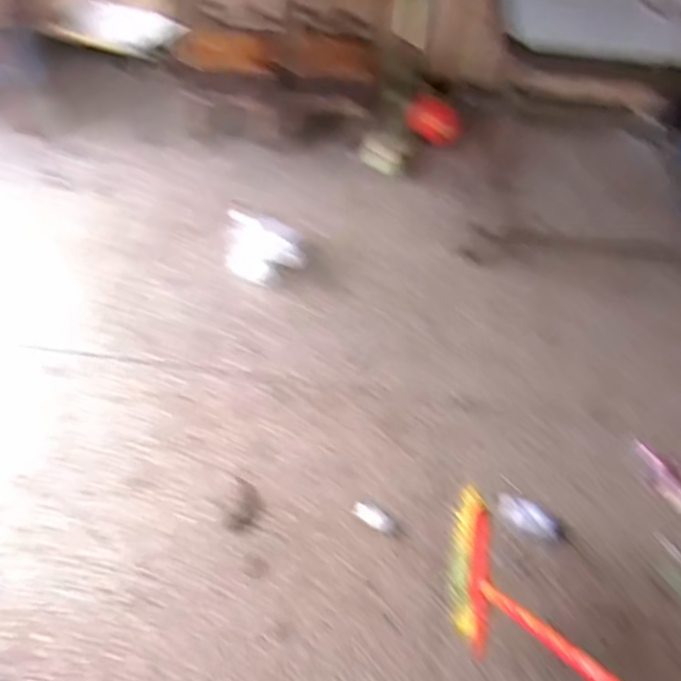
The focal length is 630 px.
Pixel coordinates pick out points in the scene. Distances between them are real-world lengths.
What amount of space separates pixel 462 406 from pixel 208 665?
842mm

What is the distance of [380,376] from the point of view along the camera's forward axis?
5.574 feet

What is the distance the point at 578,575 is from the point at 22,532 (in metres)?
1.205

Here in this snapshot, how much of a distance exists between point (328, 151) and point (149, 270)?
83.1cm

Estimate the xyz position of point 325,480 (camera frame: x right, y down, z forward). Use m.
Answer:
(-0.035, 0.330, 1.486)

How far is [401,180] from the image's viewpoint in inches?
87.44

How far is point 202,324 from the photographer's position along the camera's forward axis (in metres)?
1.784

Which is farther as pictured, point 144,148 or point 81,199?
point 144,148

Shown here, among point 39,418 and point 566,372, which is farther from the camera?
point 566,372

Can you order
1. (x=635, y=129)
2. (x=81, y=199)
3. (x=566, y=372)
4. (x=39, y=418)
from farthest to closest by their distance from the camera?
(x=635, y=129) → (x=81, y=199) → (x=566, y=372) → (x=39, y=418)

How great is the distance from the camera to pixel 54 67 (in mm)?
2432

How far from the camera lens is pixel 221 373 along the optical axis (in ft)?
5.510

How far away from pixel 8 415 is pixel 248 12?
5.691 ft

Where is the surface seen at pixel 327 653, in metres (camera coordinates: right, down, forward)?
(-0.025, 0.616, 1.243)

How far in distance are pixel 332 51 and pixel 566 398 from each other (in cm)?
150.9

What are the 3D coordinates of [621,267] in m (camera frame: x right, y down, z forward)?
(0.887, -0.231, 1.995)

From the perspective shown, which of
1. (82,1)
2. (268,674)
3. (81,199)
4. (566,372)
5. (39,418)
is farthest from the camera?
(82,1)

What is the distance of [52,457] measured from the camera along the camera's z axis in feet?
4.869

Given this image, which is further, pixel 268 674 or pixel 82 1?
pixel 82 1

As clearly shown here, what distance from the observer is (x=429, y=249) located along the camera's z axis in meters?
2.063

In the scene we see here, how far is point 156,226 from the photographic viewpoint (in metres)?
1.934

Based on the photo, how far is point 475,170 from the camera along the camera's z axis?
7.112ft

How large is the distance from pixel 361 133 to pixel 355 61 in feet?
0.882
